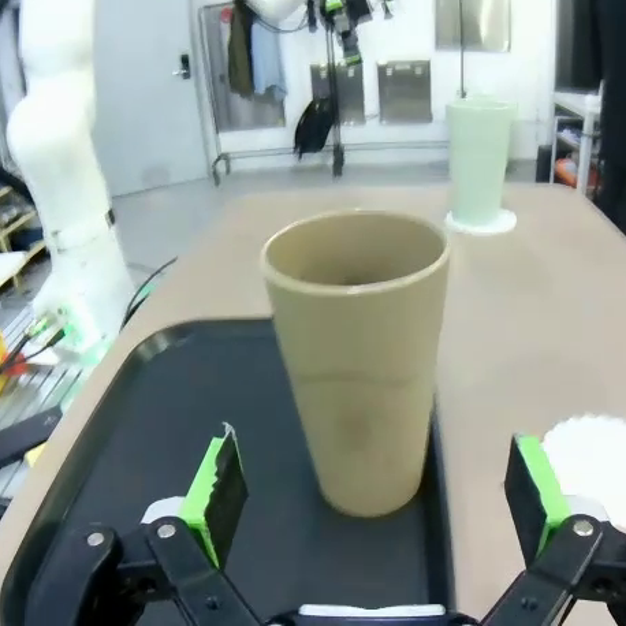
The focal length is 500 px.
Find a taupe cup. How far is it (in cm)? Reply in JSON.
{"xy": [358, 358], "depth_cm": 20.3}
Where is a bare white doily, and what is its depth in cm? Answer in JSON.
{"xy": [607, 465], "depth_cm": 29.6}
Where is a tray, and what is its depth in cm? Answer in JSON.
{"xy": [160, 436], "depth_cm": 33.3}
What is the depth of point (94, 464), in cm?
30.8
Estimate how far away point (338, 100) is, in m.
3.59
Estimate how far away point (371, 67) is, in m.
3.53
